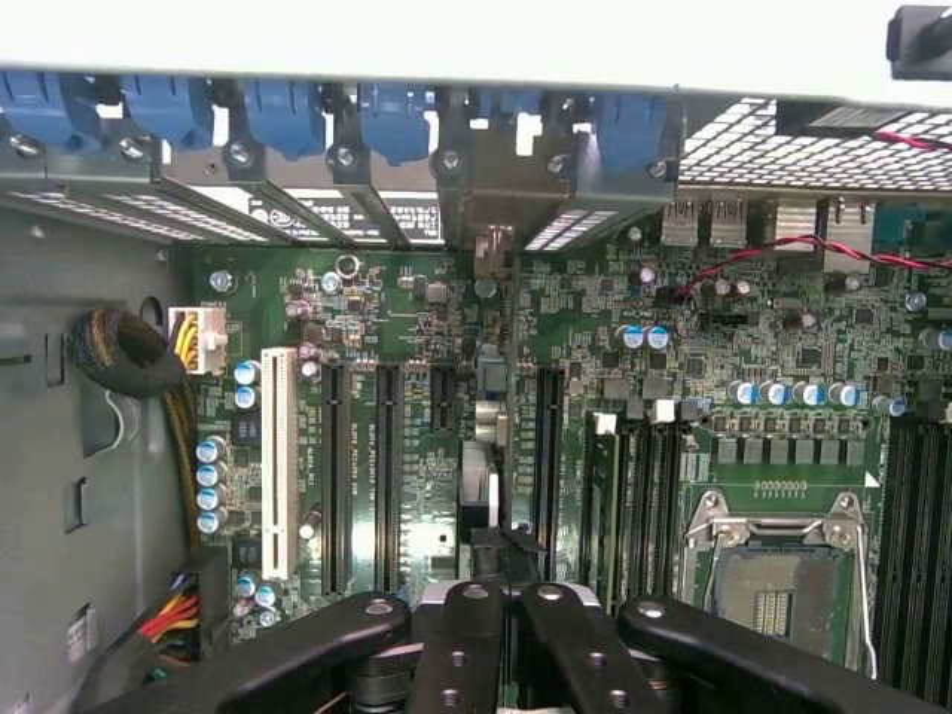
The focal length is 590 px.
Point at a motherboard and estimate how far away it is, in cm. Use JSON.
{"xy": [686, 442], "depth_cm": 23.1}
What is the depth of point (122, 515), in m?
0.190
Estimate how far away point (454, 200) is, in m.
0.128
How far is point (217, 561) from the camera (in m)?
0.219
